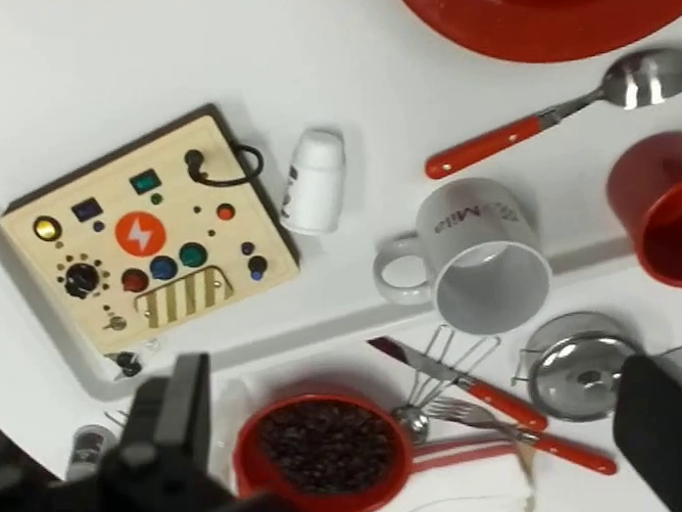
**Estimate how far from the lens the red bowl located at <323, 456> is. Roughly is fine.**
Around 73 centimeters

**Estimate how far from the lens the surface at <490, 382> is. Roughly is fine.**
Around 71 centimeters

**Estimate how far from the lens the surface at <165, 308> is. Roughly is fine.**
Around 62 centimeters

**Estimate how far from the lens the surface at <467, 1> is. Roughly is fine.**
Around 51 centimeters

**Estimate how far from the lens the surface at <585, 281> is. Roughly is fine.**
Around 66 centimeters

